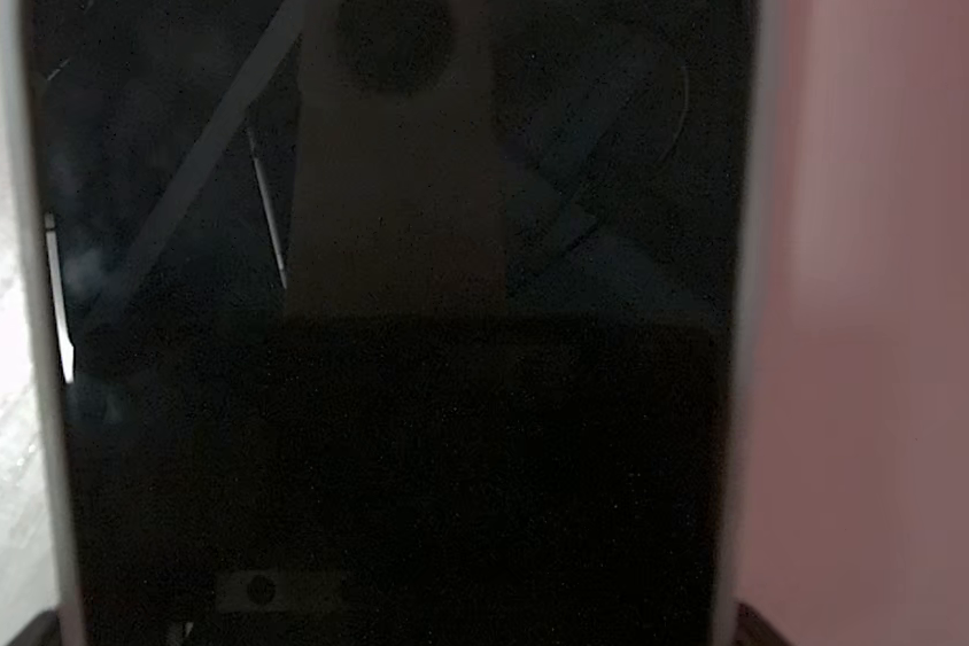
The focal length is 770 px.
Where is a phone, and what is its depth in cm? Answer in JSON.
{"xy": [385, 91], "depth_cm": 7.8}
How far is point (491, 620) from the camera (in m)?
0.084
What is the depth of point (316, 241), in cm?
8.0
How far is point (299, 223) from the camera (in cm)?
8.0
